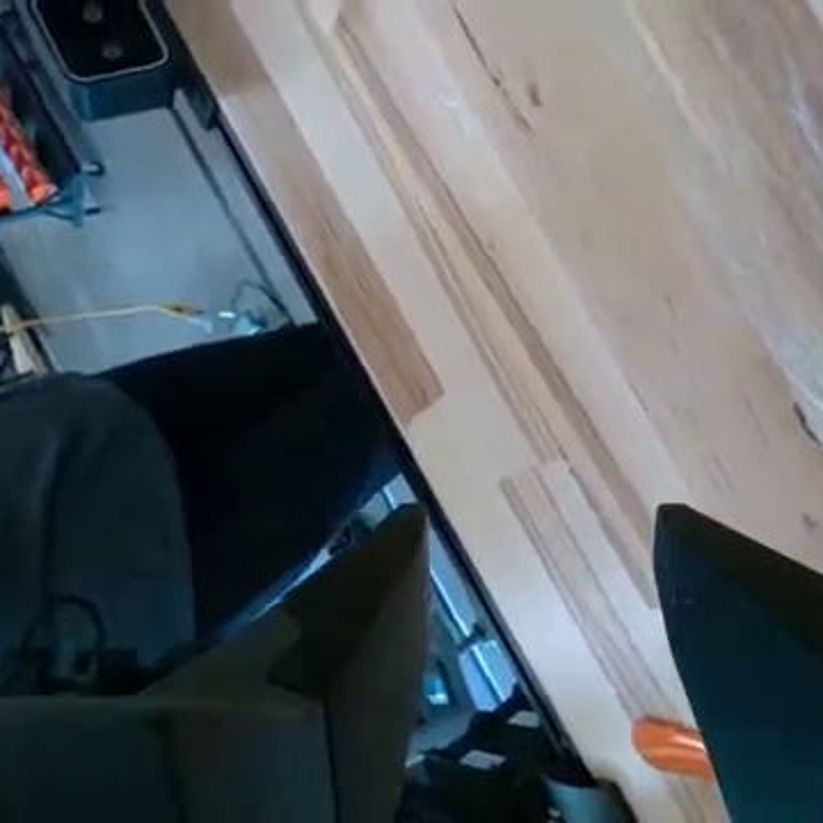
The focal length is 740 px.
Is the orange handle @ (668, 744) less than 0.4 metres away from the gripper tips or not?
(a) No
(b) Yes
(b) Yes

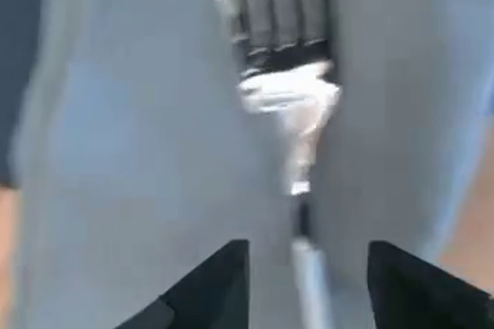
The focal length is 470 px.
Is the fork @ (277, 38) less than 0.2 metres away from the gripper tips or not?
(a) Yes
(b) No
(a) Yes

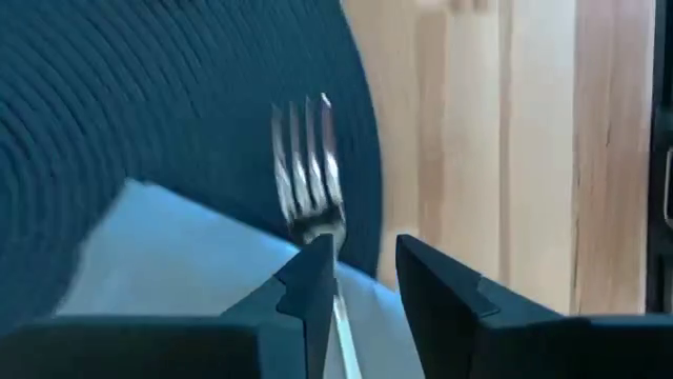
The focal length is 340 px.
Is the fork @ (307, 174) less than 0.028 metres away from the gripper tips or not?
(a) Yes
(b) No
(b) No

